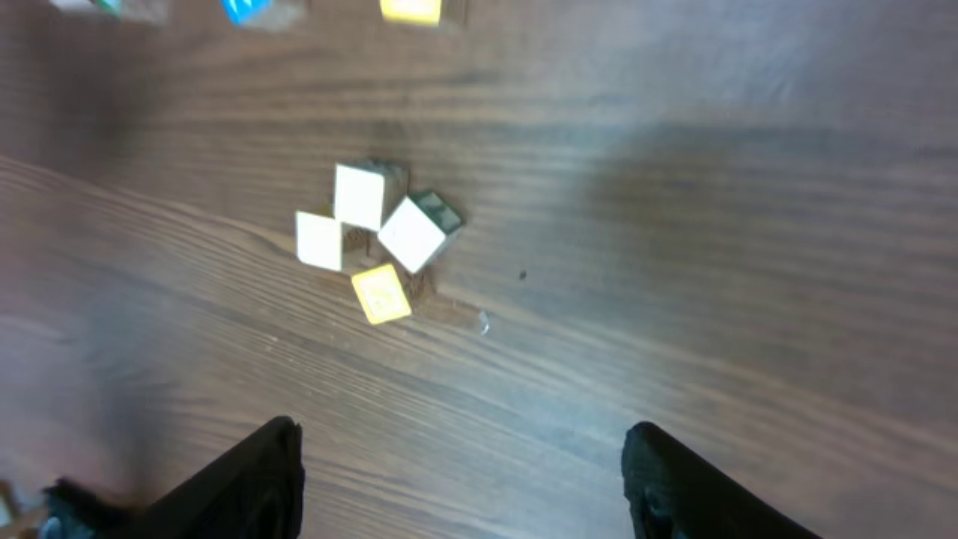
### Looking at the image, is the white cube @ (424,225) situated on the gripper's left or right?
left

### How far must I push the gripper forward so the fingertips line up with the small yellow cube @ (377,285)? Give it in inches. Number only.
6.8

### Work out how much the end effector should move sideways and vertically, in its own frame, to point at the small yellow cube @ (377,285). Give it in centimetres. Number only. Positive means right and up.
-5.6, -5.1

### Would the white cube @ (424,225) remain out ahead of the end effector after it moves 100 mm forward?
yes

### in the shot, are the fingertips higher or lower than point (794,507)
higher

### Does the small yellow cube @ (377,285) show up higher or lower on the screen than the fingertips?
higher

